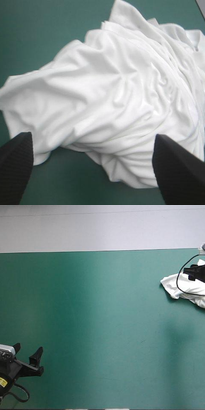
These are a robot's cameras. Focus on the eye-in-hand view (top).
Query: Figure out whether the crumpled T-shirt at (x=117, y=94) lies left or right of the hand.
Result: Right for the crumpled T-shirt at (x=117, y=94).
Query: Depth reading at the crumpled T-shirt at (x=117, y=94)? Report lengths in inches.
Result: Its depth is about 9.4 inches.
